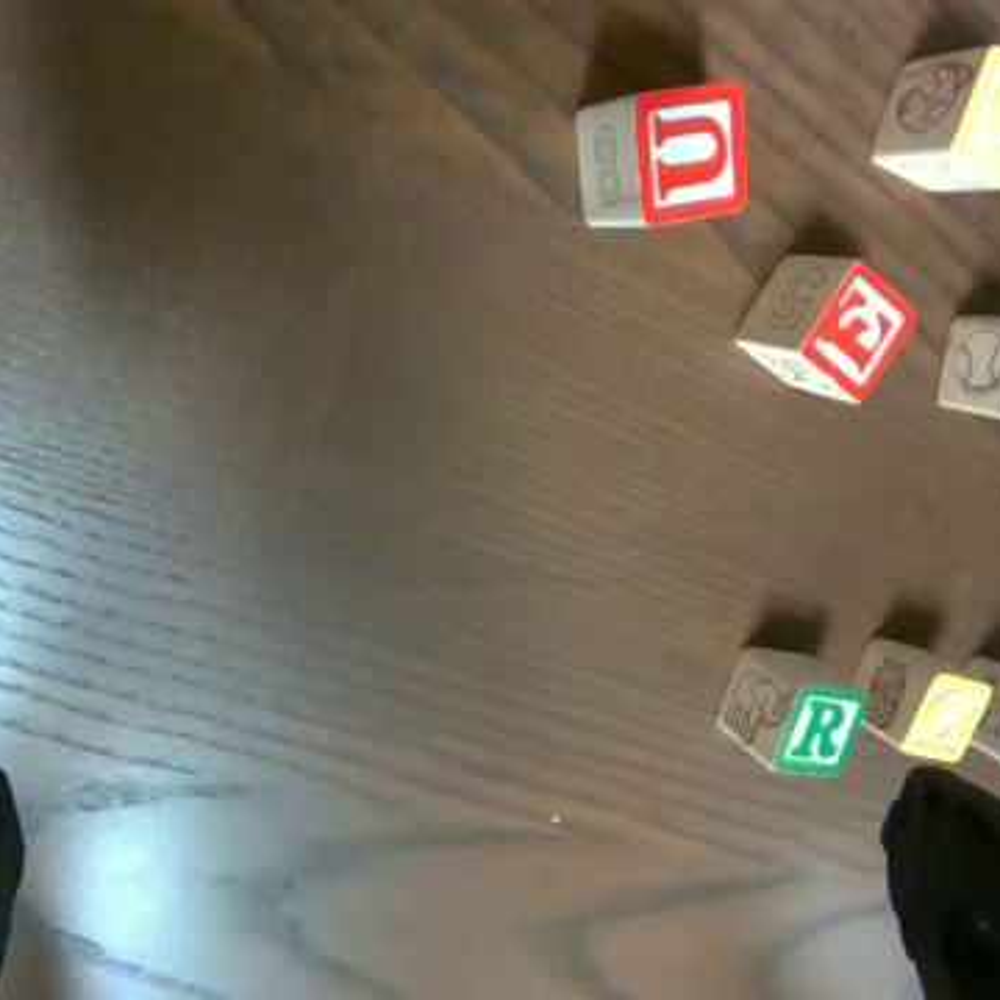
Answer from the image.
Q1. Along the viewing direction, how far away is the block located at column 665, row 137 in cm? Number only.
A1. 21.4

Q2. What's the left-right and up-down distance between where the gripper is pointing and the block located at column 665, row 137 in cm?
A2. right 5.3 / up 5.6

